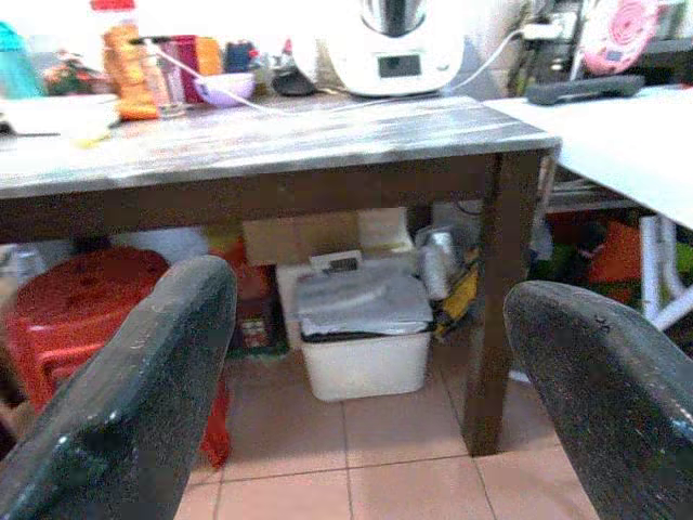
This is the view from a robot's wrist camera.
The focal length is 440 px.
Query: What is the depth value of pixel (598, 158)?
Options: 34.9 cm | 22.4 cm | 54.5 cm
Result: 54.5 cm
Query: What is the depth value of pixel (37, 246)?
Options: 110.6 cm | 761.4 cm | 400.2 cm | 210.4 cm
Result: 110.6 cm
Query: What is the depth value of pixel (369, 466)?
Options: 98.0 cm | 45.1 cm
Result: 98.0 cm
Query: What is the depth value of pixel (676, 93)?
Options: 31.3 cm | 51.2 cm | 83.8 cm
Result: 83.8 cm
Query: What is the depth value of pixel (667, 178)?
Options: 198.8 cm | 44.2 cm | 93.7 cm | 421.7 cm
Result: 44.2 cm
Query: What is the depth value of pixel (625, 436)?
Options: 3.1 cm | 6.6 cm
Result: 6.6 cm
